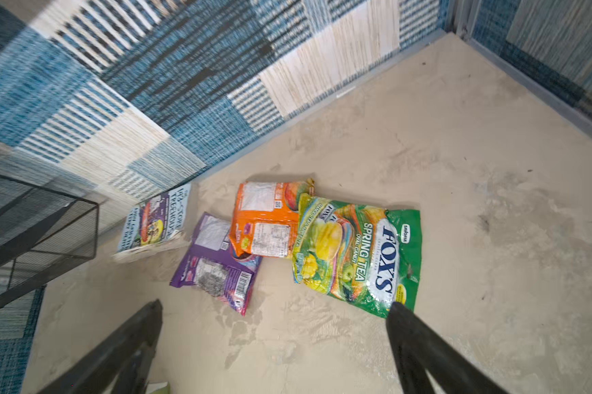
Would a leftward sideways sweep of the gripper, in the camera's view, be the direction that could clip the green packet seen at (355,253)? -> No.
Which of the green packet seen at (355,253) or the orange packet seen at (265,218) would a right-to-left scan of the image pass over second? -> The orange packet.
